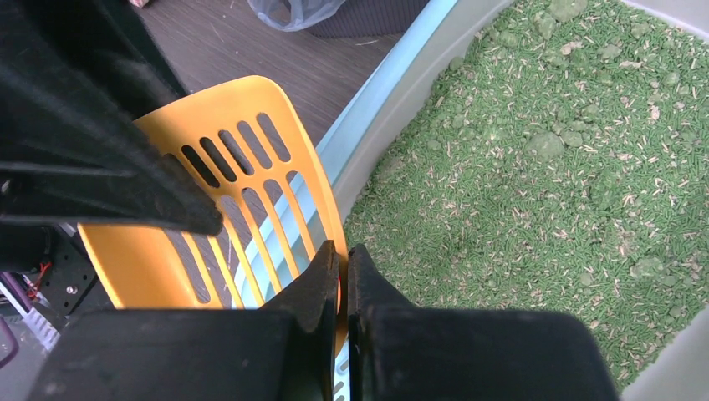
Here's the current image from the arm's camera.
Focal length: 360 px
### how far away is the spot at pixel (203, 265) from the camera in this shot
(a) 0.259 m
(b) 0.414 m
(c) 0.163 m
c

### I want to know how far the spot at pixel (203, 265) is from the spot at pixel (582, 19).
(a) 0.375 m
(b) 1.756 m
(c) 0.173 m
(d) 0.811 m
a

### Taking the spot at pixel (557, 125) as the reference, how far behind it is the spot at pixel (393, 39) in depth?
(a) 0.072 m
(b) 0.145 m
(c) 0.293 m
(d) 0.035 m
a

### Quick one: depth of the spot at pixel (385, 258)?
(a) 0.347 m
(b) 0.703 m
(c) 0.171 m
a

